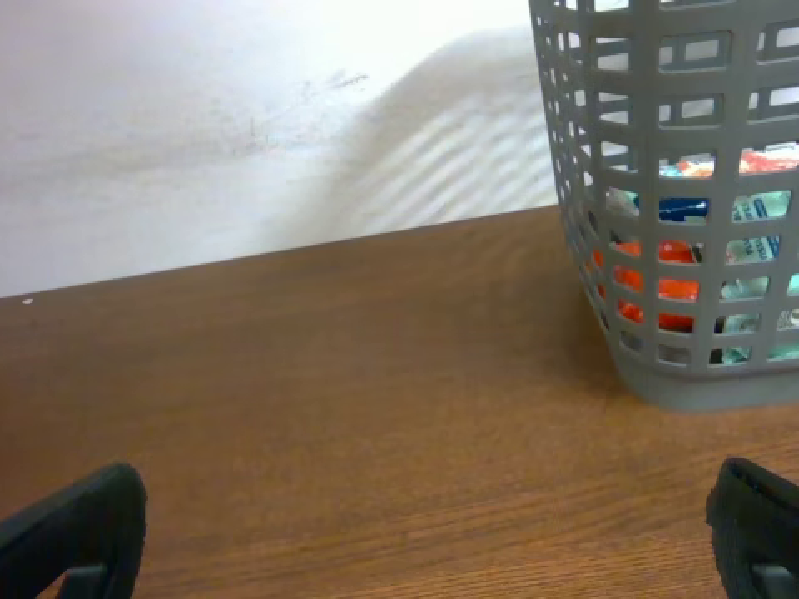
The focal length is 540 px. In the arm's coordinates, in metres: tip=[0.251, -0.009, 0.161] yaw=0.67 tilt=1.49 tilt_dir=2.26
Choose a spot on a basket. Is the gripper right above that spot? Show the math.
Basket: pixel (788, 252)
Going straight down, the gripper lands: below the picture
Offset right in the picture ≈ 0.159 m
Offset up in the picture ≈ 0.173 m
Picture right, in the arm's axes = (cos(yaw), sin(yaw)) = (cos(0.67), sin(0.67)) = (0.784, 0.621)
Picture up, in the arm's axes = (-sin(yaw), cos(yaw)) = (-0.621, 0.784)
Move = offset right * picture right + offset up * picture up = 0.159 * (0.784, 0.621) + 0.173 * (-0.621, 0.784) = (0.017, 0.234) m
Goal = tip + move = (0.251, -0.009) + (0.017, 0.234) = (0.268, 0.225) m
Length of the move = sqrt(0.017^2 + 0.234^2) = 0.235 m
Lined up (within 0.02 m)? 0.235 >= 0.02, so no
